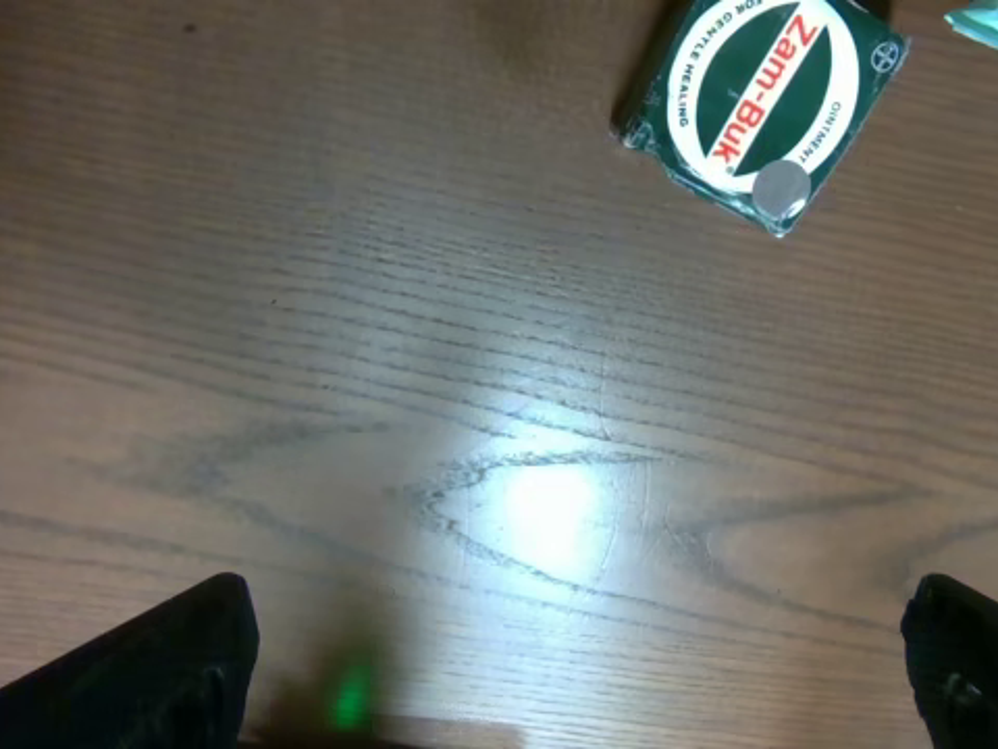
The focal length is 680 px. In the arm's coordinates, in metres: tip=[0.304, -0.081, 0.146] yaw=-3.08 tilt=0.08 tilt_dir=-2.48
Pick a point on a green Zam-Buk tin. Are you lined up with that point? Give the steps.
Green Zam-Buk tin: pixel (747, 107)
Where the gripper would land: (545, 291)
Offset right in the image ≈ 0.057 m
Offset up in the image ≈ 0.063 m
Image right, in the arm's axes = (cos(yaw), sin(yaw)) = (cos(-3.08), sin(-3.08)) = (-0.998, -0.062)
Image up, in the arm's axes = (-sin(yaw), cos(yaw)) = (0.062, -0.998)
Move = offset right · image right + offset up · image up = 0.057 · (-0.998, -0.062) + 0.063 · (0.062, -0.998) = (-0.053, -0.066) m
Goal = tip + move = (0.304, -0.081) + (-0.053, -0.066) = (0.251, -0.147) m
Distance to move = √((-0.053)² + (-0.066)²) = 0.085 m
Lined up (within 0.02 m)? 0.085 ≥ 0.02, so no
